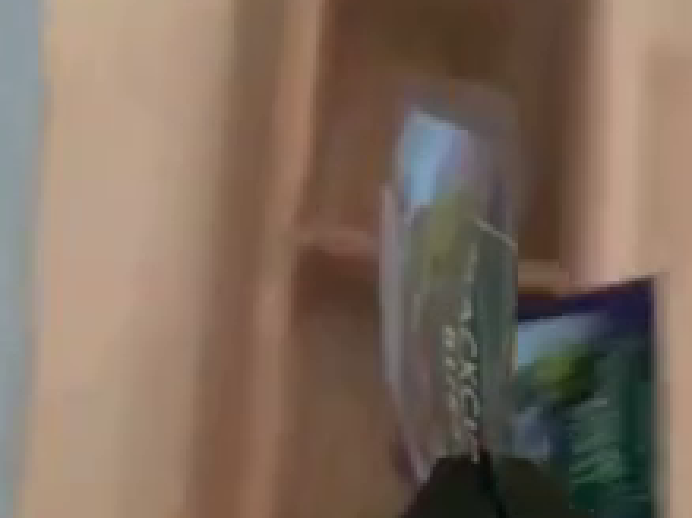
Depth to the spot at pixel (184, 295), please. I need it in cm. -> roughly 25.1 cm
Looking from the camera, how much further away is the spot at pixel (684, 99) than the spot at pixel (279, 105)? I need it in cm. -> roughly 6.6 cm
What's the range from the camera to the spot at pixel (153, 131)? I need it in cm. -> roughly 25.7 cm
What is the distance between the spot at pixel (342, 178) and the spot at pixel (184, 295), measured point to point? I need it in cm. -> roughly 5.2 cm
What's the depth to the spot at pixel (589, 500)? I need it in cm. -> roughly 19.8 cm
